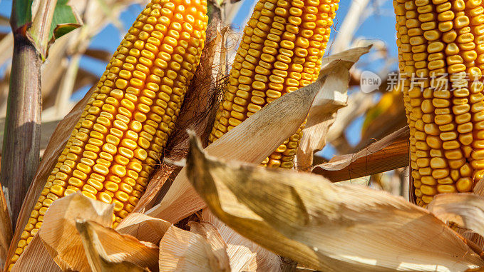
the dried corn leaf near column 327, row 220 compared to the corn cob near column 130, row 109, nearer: the dried corn leaf
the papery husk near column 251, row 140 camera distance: 394 millimeters
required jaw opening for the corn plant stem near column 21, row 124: 22 millimeters
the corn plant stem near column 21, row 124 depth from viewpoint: 493 millimeters
